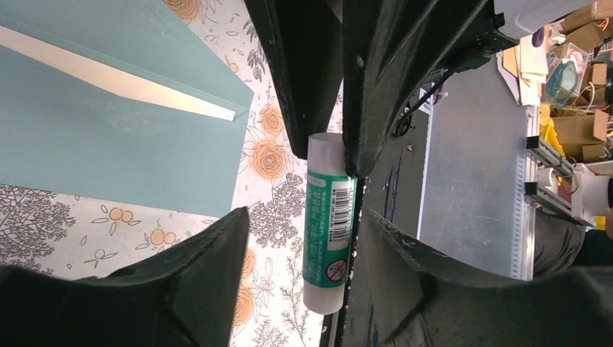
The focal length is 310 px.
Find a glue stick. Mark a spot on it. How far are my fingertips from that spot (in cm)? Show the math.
Where the fingertips would meet: at (303, 216), depth ≈ 14.9 cm
Glue stick: at (330, 186), depth ≈ 11.2 cm
Forward = object depth - fingertip depth = 11.2 - 14.9 = -3.7 cm
Right of the fingertips ≈ 1.0 cm
Down from the fingertips ≈ -1.5 cm
Straight-line distance = sqrt(forward^2 + right^2 + down^2) = sqrt((-3.7)^2 + 1.0^2 + (-1.5)^2) = 4.1 cm
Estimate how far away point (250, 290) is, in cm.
30.5
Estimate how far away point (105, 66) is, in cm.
24.2
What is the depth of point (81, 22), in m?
0.234
